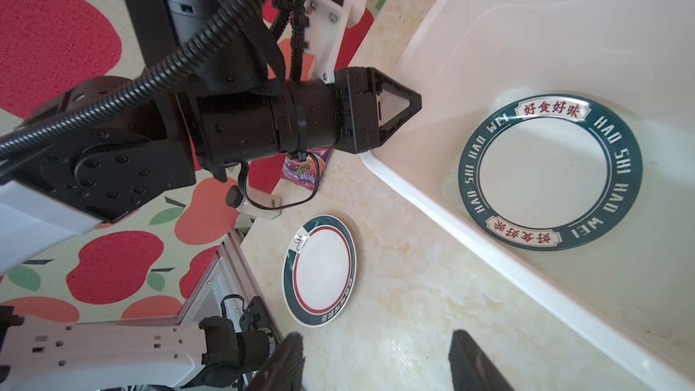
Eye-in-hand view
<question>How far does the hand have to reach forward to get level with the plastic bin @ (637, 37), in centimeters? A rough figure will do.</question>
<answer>20 cm</answer>
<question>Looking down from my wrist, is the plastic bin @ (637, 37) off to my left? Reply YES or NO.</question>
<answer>NO</answer>
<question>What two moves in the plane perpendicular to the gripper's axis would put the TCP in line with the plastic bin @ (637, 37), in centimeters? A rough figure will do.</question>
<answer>right by 23 cm / up by 10 cm</answer>
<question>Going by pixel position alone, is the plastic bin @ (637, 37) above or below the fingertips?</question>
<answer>above</answer>
